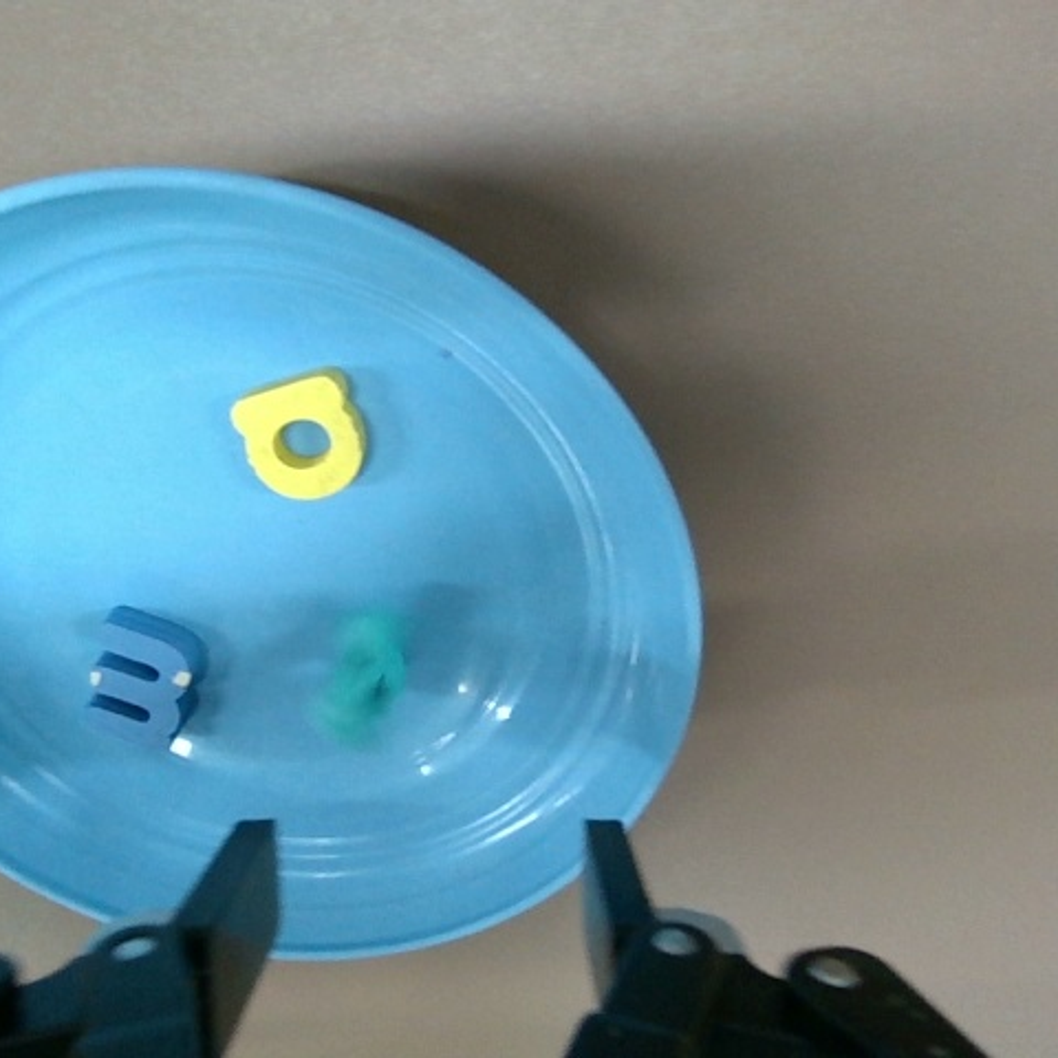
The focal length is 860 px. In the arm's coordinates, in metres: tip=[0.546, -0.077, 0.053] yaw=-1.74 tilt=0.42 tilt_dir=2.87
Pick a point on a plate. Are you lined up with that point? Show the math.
Plate: pixel (14, 397)
Going straight down, the gripper lands at: (447, 697)
Gap right in the image ≈ -0.087 m
Gap up in the image ≈ 0.075 m
Image right, in the arm's axes = (cos(yaw), sin(yaw)) = (cos(-1.74), sin(-1.74)) = (-0.168, -0.986)
Image up, in the arm's axes = (-sin(yaw), cos(yaw)) = (0.986, -0.168)
Move = gap right × image right + gap up × image up = -0.087 × (-0.168, -0.986) + 0.075 × (0.986, -0.168) = (0.089, 0.073) m
New position = tip + move = (0.546, -0.077) + (0.089, 0.073) = (0.635, -0.004) m
Distance to move = √(0.089² + 0.073²) = 0.115 m
Lined up (within 0.02 m)? 0.115 ≥ 0.02, so no
